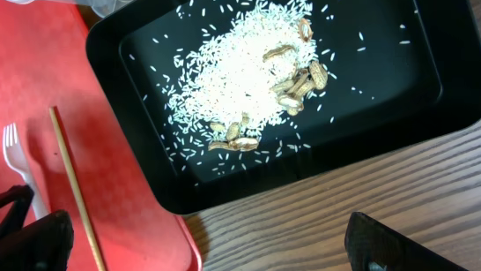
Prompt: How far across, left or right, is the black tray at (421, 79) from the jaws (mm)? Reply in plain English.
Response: It comes to 173 millimeters right.

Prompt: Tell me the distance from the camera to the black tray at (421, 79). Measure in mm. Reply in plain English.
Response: Estimated at 232 millimeters.

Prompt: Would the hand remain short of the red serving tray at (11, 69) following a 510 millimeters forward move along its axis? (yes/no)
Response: No.

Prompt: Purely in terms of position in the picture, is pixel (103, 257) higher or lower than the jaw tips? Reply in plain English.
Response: In the picture, pixel (103, 257) appears lower than the jaw tips.

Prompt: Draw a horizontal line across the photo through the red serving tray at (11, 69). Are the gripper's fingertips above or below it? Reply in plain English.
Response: In the photo, the gripper's fingertips are below the red serving tray at (11, 69).

